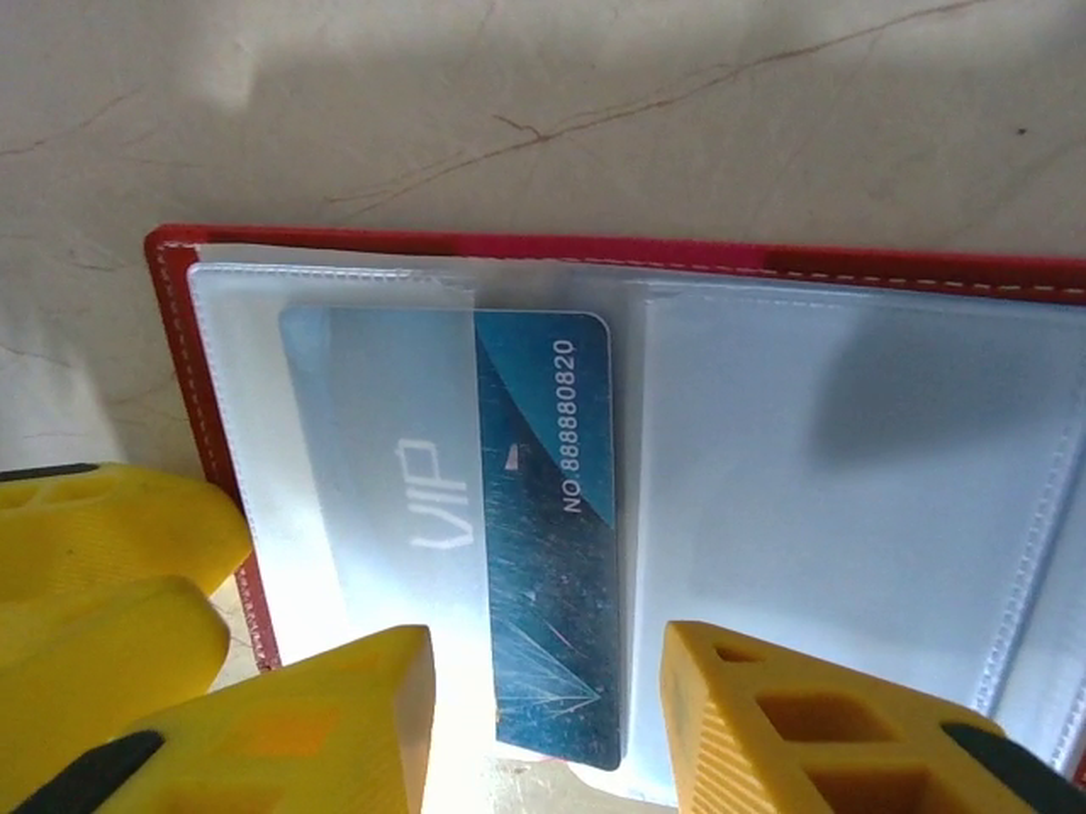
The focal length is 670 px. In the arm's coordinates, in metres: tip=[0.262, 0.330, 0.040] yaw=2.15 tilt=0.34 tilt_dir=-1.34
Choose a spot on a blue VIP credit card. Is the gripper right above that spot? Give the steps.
Blue VIP credit card: pixel (535, 509)
Where the gripper would land: (577, 594)
Gap right in the picture ~ -0.006 m
Gap up in the picture ~ 0.015 m
Picture right, in the arm's axes = (cos(yaw), sin(yaw)) = (cos(2.15), sin(2.15)) = (-0.547, 0.837)
Picture up, in the arm's axes = (-sin(yaw), cos(yaw)) = (-0.837, -0.547)
Move = gap right * picture right + gap up * picture up = -0.006 * (-0.547, 0.837) + 0.015 * (-0.837, -0.547) = (-0.009, -0.013) m
New position = tip + move = (0.262, 0.330) + (-0.009, -0.013) = (0.253, 0.317) m
Distance to move = sqrt((-0.009)**2 + (-0.013)**2) = 0.016 m
Lined up (within 0.02 m)? 0.016 < 0.02, so yes
